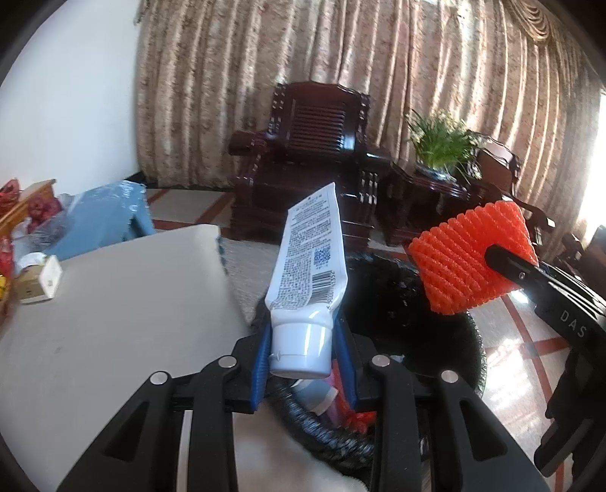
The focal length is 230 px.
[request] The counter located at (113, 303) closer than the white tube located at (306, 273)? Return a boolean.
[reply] False
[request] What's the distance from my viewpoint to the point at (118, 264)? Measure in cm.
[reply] Approximately 35.3 centimetres.
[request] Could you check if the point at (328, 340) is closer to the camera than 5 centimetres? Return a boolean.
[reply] False
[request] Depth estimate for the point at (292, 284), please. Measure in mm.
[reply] Approximately 132 millimetres.
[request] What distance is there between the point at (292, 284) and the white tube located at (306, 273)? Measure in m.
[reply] Approximately 0.010 metres.
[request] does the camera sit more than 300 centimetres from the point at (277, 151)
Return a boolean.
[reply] False
